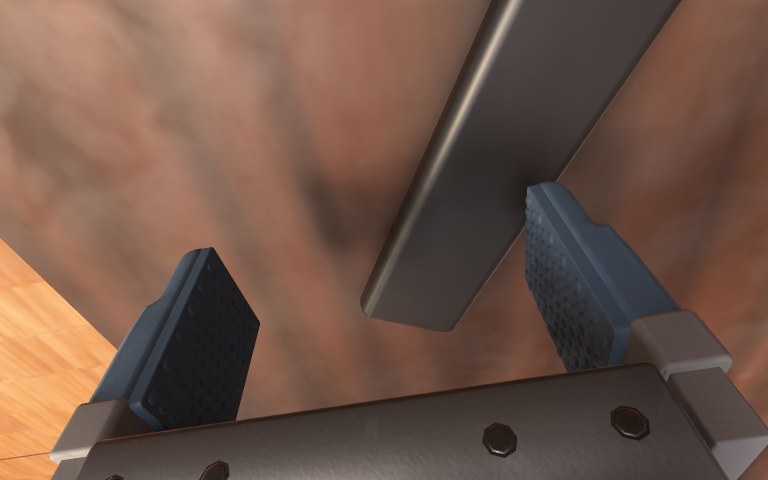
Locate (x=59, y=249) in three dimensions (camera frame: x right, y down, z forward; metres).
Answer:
(-0.142, 0.004, 0.176)

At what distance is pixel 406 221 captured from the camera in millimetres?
155

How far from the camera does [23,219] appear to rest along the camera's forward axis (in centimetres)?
16.5

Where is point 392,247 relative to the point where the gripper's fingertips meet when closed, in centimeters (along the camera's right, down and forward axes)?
(0.6, -0.4, 3.3)

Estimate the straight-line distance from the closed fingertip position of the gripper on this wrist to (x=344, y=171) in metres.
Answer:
0.044

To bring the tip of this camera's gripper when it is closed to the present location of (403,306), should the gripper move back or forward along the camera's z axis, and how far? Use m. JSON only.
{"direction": "forward", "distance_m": 0.052}

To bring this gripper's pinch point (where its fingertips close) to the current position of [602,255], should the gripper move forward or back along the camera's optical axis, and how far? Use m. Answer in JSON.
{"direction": "back", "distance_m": 0.044}

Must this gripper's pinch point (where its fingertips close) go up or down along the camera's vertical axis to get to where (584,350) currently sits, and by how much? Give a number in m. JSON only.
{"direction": "down", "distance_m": 0.017}

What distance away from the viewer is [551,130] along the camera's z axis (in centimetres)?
13.2

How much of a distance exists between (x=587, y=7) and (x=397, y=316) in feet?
0.444

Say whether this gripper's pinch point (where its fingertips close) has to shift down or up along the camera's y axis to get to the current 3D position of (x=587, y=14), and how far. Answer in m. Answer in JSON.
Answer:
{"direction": "up", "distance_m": 0.070}

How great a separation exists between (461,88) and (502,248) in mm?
68

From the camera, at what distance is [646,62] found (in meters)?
0.134

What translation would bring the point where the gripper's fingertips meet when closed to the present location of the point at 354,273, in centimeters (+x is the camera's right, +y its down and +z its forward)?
(-1.2, 0.9, 5.9)

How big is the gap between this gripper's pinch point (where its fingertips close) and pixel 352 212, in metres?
0.043

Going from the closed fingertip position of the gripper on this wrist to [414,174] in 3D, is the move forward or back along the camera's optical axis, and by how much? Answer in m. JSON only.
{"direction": "forward", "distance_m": 0.027}

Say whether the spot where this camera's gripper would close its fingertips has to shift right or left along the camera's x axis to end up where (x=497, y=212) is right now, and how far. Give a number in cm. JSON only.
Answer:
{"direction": "right", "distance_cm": 4.5}

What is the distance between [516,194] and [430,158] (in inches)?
1.38

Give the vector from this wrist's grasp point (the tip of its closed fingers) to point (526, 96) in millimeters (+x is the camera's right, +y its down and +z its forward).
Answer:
(46, -52, -6)

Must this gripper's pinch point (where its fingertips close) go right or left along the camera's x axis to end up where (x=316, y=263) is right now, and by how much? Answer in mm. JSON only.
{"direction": "left", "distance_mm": 29}
